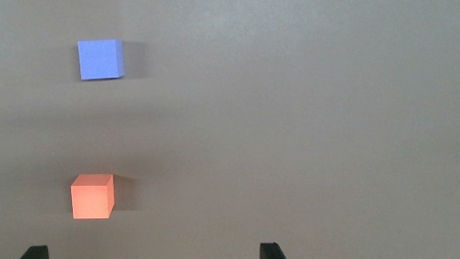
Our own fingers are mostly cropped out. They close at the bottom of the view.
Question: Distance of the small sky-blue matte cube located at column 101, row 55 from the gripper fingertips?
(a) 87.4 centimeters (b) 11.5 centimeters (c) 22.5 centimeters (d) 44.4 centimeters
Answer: (d) 44.4 centimeters

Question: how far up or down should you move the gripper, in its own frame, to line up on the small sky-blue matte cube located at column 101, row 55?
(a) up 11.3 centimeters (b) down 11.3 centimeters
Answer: (a) up 11.3 centimeters

